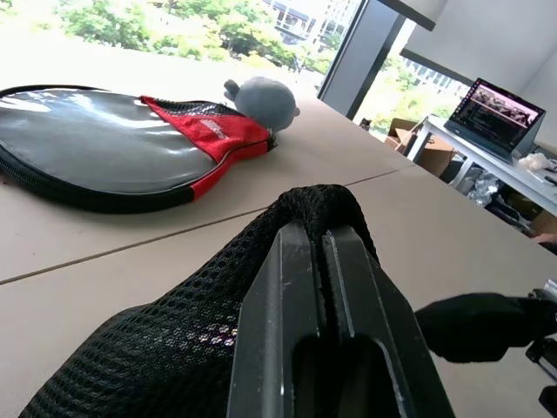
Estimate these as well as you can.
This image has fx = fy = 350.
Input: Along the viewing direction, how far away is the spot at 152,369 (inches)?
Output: It's 4.0 inches away.
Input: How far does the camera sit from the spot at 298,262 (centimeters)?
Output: Somewhere near 7.0 centimeters.
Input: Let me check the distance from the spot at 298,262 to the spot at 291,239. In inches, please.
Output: 0.5 inches
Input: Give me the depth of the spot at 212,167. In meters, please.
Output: About 0.317 meters from the camera.
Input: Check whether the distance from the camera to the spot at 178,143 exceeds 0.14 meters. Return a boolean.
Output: true
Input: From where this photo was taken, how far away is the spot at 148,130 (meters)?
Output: Around 0.324 meters.
